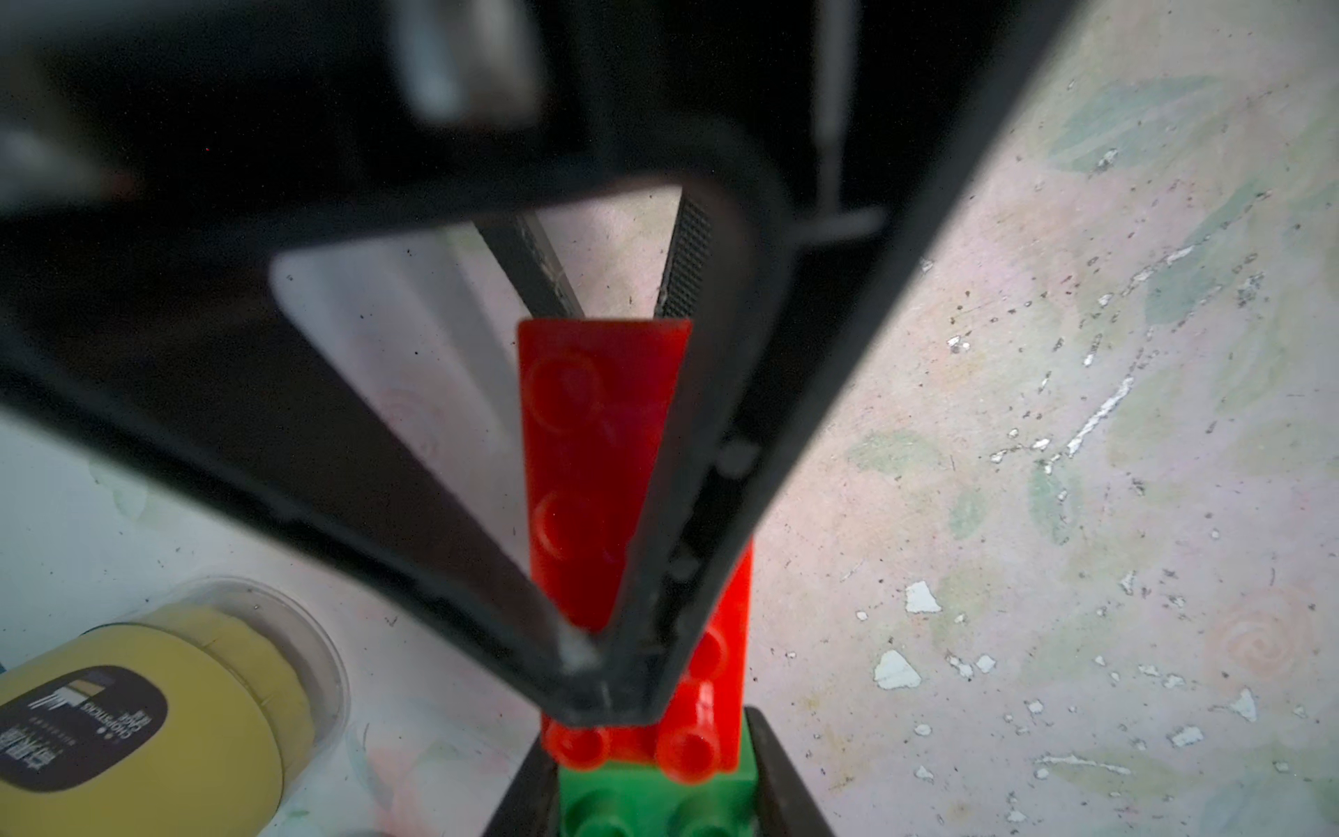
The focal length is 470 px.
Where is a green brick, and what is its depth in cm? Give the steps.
Position in the image: (621, 800)
Opposite edges: (558, 780), (757, 780)
Apparent size = 757 - 558 = 199 px
True size: about 3.0 cm
Distance from the camera = focal length * true size / apparent size = 470 * 3.0 / 199 = 7.1 cm
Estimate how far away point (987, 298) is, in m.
0.17
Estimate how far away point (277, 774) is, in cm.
18.5
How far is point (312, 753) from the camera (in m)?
0.21
